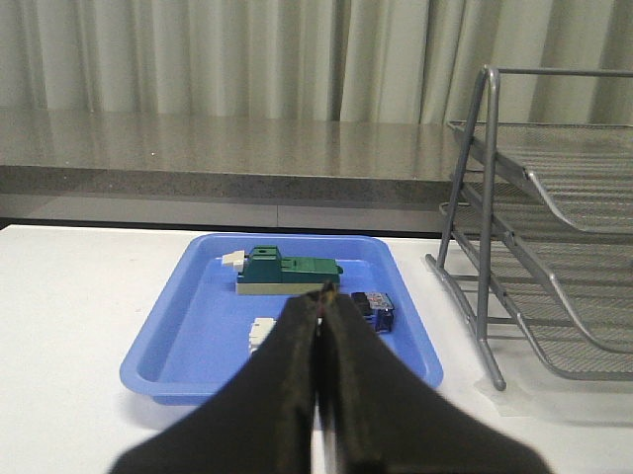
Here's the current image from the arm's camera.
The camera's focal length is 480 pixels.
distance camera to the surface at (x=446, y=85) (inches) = 49
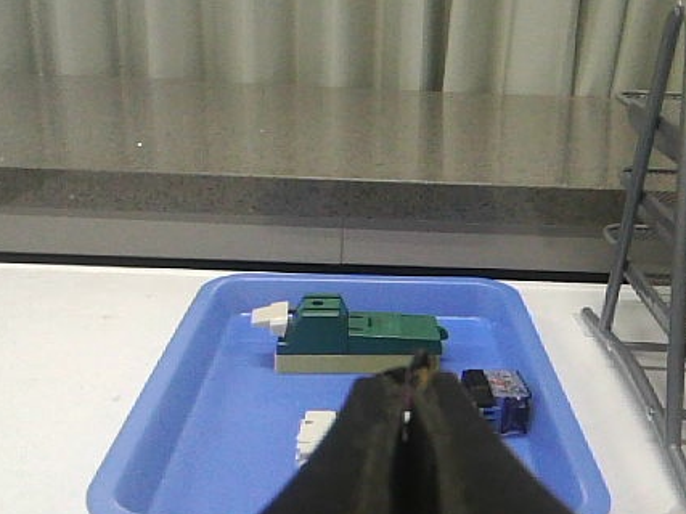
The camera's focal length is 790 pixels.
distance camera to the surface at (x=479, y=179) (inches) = 29
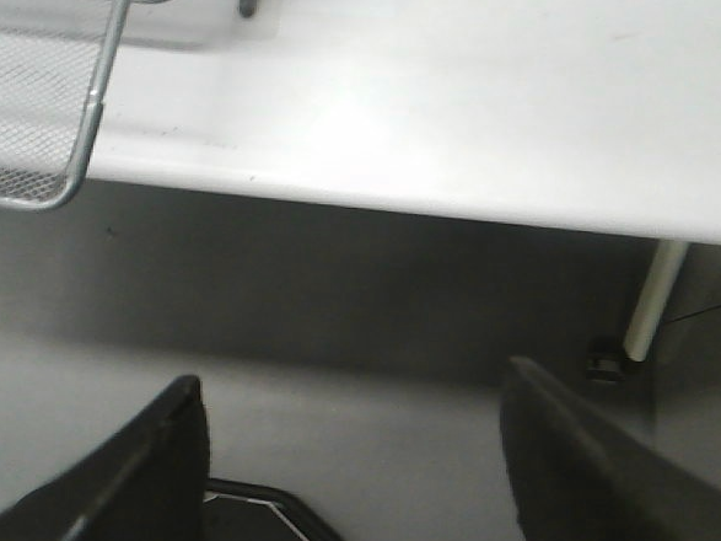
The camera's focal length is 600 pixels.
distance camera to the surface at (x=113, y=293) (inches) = 45
